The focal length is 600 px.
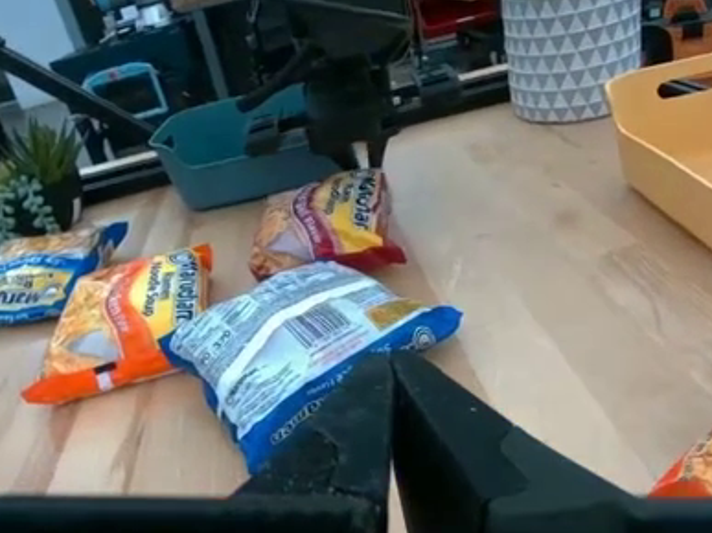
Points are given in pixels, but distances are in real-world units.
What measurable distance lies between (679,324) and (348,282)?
0.178m

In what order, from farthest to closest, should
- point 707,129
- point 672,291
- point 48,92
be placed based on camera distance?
point 48,92 → point 707,129 → point 672,291

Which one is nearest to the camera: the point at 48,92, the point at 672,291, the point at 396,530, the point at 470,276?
the point at 396,530

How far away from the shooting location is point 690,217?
370 millimetres

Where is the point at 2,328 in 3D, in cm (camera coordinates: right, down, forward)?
(-28.7, 5.0, 46.7)

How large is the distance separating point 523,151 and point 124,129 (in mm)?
436

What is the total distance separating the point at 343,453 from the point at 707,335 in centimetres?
30.0

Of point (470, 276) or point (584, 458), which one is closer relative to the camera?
point (584, 458)

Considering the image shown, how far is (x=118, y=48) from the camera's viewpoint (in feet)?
7.933

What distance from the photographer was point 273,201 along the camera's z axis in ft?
1.504

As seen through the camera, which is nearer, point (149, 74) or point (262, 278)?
point (262, 278)

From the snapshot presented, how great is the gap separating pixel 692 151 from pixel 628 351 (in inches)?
9.59

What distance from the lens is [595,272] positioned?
375 mm

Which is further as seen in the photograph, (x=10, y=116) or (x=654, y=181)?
(x=10, y=116)

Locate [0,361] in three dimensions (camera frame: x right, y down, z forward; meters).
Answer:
(-0.260, 0.069, 0.421)

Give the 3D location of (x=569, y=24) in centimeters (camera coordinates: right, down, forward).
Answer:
(19.7, -22.4, 56.2)

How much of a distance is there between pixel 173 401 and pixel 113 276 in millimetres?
134

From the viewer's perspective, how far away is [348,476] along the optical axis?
0.061 metres

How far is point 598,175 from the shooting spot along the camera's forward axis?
1.616 feet

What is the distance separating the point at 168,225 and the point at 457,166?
28.9cm

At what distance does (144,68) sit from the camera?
2.406 meters

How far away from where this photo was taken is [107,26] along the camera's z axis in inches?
99.93

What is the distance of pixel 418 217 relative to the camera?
0.491 metres
